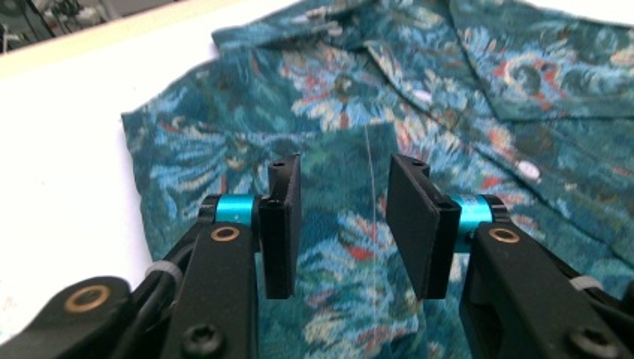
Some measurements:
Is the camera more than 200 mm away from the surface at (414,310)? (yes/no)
No.

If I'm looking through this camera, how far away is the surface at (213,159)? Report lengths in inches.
Roughly 7.7 in.

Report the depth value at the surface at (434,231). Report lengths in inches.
The depth is 3.2 in.

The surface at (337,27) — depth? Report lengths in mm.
I'd estimate 278 mm.

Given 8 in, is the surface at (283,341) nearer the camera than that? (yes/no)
Yes.

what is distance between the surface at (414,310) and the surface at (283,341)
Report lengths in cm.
I get 5.9 cm.

